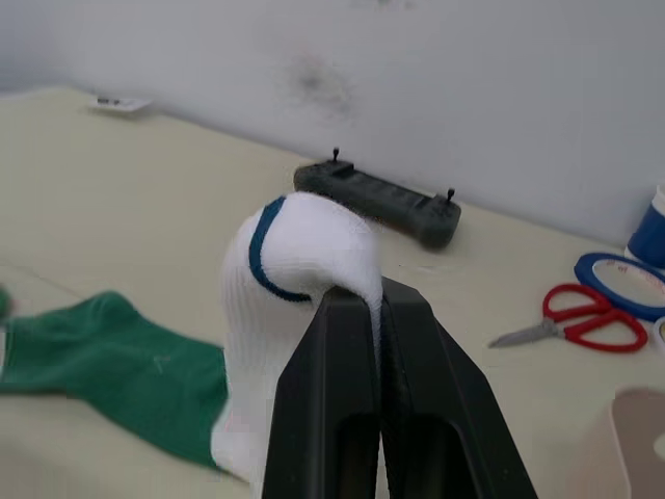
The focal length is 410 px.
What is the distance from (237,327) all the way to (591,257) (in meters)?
0.505

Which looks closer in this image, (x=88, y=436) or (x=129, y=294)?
(x=88, y=436)

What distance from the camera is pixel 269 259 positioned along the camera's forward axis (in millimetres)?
93

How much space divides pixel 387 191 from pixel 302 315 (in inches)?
17.04

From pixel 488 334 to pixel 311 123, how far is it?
434 mm

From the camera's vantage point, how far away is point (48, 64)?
0.823 m

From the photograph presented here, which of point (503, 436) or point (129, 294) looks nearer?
point (503, 436)

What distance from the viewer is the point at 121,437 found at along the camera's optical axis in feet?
0.816

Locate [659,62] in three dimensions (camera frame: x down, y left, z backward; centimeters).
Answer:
(-20.1, -36.1, -44.3)

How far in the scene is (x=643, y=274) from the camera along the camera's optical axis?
47.6 cm

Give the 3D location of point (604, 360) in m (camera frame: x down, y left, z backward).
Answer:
(0.101, -0.238, -0.350)

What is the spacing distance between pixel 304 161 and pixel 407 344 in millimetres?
603

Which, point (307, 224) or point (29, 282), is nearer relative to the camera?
point (307, 224)

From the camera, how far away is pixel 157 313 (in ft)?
1.086

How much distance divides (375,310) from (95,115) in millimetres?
783

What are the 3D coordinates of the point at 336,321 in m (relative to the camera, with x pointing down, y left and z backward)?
(0.013, -0.001, -0.069)

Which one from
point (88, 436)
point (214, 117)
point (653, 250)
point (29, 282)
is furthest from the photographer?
point (214, 117)

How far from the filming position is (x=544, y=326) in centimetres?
37.2

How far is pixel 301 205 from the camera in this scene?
100 mm

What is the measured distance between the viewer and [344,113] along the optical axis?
619 mm

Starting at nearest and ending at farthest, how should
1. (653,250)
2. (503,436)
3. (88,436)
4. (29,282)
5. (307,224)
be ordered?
1. (503,436)
2. (307,224)
3. (88,436)
4. (29,282)
5. (653,250)

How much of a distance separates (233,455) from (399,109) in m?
0.524

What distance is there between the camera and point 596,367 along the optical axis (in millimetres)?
342
